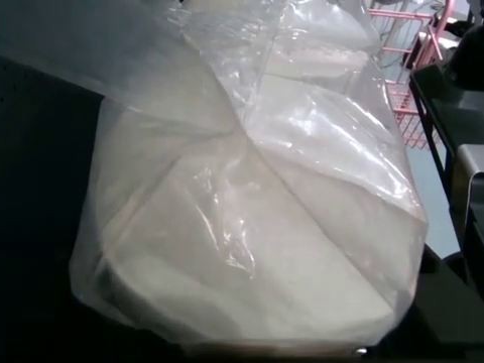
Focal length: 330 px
Prompt: Based on this photo, what's the distance between point (26, 148) and point (42, 110) (mm)? Tell me briefly.
Response: Roughly 62mm.

Prompt: Which sits closer to the camera, point (20, 136) or point (434, 100), in this frame? Answer in a sentence.
Response: Point (20, 136) is in front.

Prompt: Point (481, 39) — depth (mm)? Answer in a sentence.
Response: It's about 509mm away.

Prompt: What is the distance between the camera and point (26, 148) (mm)? Tell me briefly.
Response: Close to 337mm.

Prompt: What's the range from the camera to point (28, 100) (mm)? Tell me briefly.
Response: Looks like 382mm.

Prompt: How much is the distance from point (434, 100) to point (481, 39) (mm)? Answer in a sentence.
Response: I get 99mm.

Prompt: What's the depth of point (464, 209) in this frame (mm)? Tell me briefly.
Response: Roughly 428mm.

